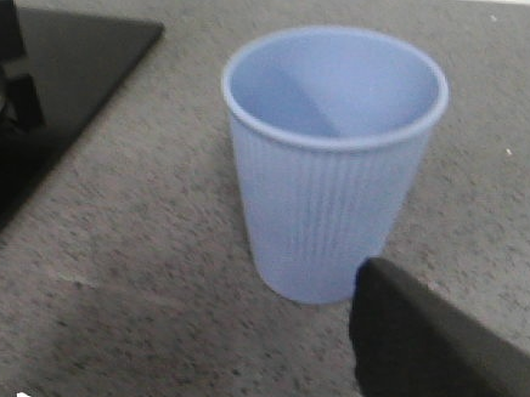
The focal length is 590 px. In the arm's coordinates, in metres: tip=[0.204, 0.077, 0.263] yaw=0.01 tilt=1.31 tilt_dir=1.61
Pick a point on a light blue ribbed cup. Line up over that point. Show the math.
Light blue ribbed cup: at (336, 106)
Going straight down, the gripper lands: below the image
Error right in the image ≈ 0.068 m
Error up in the image ≈ 0.156 m
Image right, in the arm's axes = (cos(yaw), sin(yaw)) = (cos(0.01), sin(0.01)) = (1.000, 0.010)
Image up, in the arm's axes = (-sin(yaw), cos(yaw)) = (-0.010, 1.000)
Move = error right * image right + error up * image up = 0.068 * (1.000, 0.010) + 0.156 * (-0.010, 1.000) = (0.066, 0.157) m
Goal = tip + move = (0.204, 0.077) + (0.066, 0.157) = (0.270, 0.234) m
Distance to move = sqrt(0.066^2 + 0.157^2) = 0.170 m
Lined up before moving (within 0.02 m)? 0.170 >= 0.02, so no
